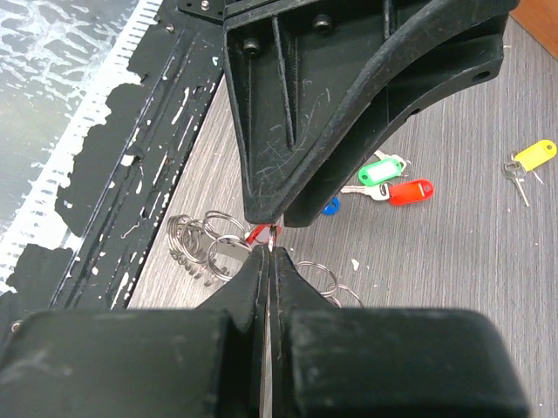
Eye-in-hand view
### How far is the point at (115, 202) from me, looking through this camera? Measure in millimeters. No need to be exact. Reply in plain English.
Maybe 334 mm.

### How far is the point at (483, 33) from me, looking through this camera? Measure in millimeters. No need to be exact. Reply in plain English.
Maybe 136 mm.

### How far is the point at (124, 210) from me, looking through this camera? Measure in millimeters. No need to be exact. Reply in plain English.
Maybe 332 mm.

### How far is the point at (58, 176) from me, looking through this camera? Measure in millimeters. No need to be exact. Reply in plain English.
Maybe 336 mm.

### How far is the point at (343, 94) from me, looking through this camera? Measure in millimeters. No need to be exact. Reply in plain English.
Maybe 124 mm.

